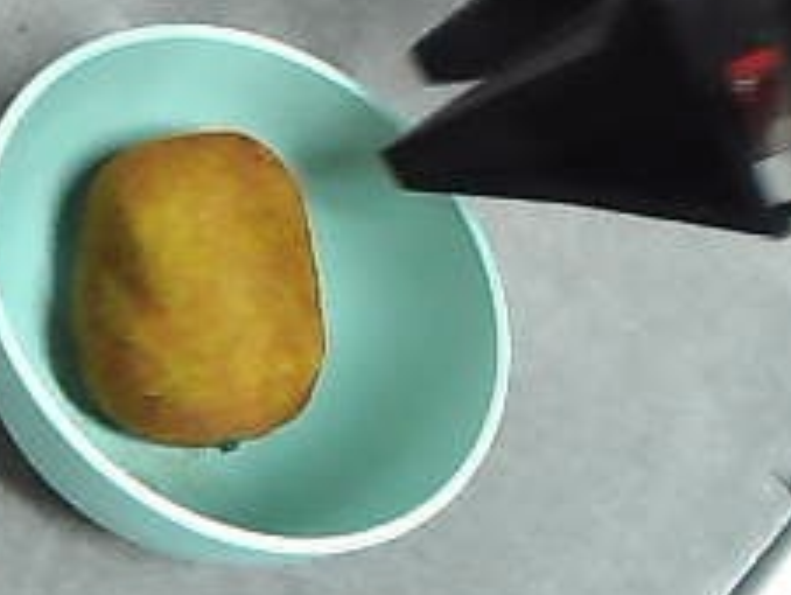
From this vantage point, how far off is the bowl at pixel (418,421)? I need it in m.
0.35
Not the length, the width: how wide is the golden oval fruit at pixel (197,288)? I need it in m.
0.05
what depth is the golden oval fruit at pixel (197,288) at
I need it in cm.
33
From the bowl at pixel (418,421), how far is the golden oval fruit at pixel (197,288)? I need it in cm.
6
